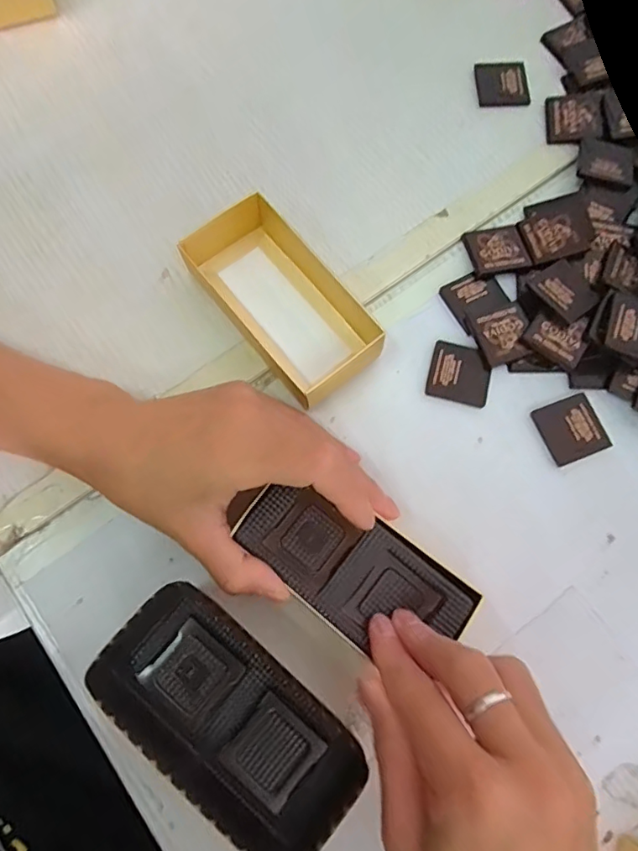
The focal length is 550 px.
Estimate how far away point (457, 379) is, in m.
0.31
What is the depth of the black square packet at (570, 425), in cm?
30.4
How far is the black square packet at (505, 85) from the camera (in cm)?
36.5
